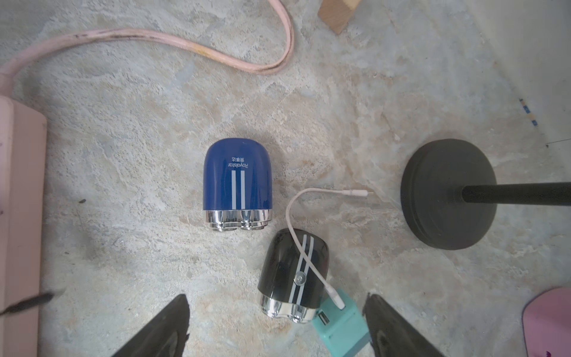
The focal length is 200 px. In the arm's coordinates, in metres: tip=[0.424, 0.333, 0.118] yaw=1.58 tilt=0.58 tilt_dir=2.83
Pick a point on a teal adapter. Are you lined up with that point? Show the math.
Teal adapter: pixel (340, 325)
Spot straight below the gripper: (257, 255)
Offset right in the image: about 0.066 m
Offset up in the image: about -0.048 m
Image right, in the arm's axes = (cos(yaw), sin(yaw)) = (cos(1.58), sin(1.58)) = (-0.009, 1.000)
Image up, in the arm's axes = (-sin(yaw), cos(yaw)) = (-1.000, -0.009)
Move = offset right * image right + offset up * image up = 0.066 * (-0.009, 1.000) + (-0.048) * (-1.000, -0.009) = (0.047, 0.066) m
Target = tip + move = (0.424, 0.333) + (0.047, 0.066) = (0.471, 0.399) m
Length of the move = sqrt(0.047^2 + 0.066^2) = 0.081 m
Lined up (within 0.02 m)? 0.081 >= 0.02, so no
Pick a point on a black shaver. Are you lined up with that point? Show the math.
Black shaver: pixel (293, 272)
Spot straight below the gripper: (257, 255)
Offset right in the image: about 0.026 m
Offset up in the image: about -0.006 m
Image right, in the arm's axes = (cos(yaw), sin(yaw)) = (cos(1.58), sin(1.58)) = (-0.009, 1.000)
Image up, in the arm's axes = (-sin(yaw), cos(yaw)) = (-1.000, -0.009)
Move = offset right * image right + offset up * image up = 0.026 * (-0.009, 1.000) + (-0.006) * (-1.000, -0.009) = (0.006, 0.026) m
Target = tip + move = (0.424, 0.333) + (0.006, 0.026) = (0.430, 0.359) m
Length of the move = sqrt(0.006^2 + 0.026^2) = 0.027 m
Lined up (within 0.02 m)? 0.027 >= 0.02, so no
